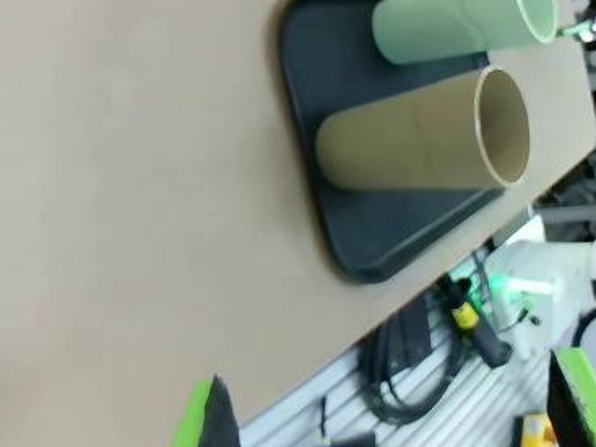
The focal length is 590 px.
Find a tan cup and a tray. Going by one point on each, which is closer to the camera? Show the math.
Tan cup: at (455, 134), depth ~ 38.4 cm
Tray: at (333, 65), depth ~ 51.4 cm
Compare the depths: 38.4 < 51.4
Closer to the camera: tan cup
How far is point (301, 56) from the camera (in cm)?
48.6
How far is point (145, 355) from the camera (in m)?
0.35
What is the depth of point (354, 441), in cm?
68.1
